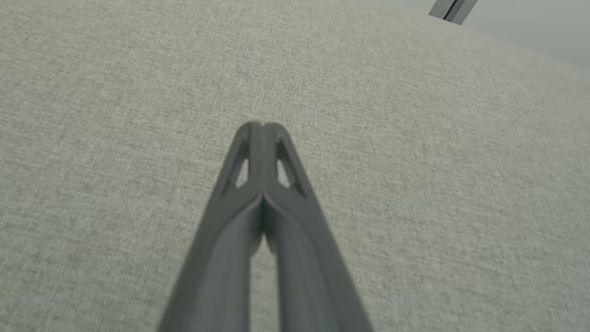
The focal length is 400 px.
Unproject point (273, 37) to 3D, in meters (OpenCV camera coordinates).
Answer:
(-0.015, -0.089, 0.269)

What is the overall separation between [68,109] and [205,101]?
6.5 cm

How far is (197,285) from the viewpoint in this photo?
0.208ft

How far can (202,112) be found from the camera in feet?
0.661

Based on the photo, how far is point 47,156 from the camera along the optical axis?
0.161 m

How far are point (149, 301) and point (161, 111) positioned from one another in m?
0.091

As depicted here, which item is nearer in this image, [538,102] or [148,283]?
[148,283]

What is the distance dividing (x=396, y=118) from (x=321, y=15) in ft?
0.404

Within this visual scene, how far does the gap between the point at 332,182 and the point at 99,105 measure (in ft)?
0.385

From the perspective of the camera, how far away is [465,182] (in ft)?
0.735

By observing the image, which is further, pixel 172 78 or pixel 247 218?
pixel 172 78

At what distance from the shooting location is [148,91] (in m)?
0.200

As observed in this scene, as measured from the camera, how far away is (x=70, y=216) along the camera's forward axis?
0.491 feet

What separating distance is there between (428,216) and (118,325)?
0.461ft

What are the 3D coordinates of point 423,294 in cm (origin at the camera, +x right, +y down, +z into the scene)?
(5.2, 5.1, 17.4)

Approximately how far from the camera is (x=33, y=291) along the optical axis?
0.434ft

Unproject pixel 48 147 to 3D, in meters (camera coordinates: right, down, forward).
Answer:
(-0.104, -0.007, 0.164)

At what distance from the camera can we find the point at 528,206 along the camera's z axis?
0.226 m

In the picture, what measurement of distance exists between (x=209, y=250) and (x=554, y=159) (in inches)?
10.48

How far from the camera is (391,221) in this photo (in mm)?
192

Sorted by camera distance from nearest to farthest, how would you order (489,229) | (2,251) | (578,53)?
(2,251)
(489,229)
(578,53)

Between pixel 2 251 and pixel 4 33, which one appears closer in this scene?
pixel 2 251

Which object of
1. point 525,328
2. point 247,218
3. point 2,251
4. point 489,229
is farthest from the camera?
point 489,229
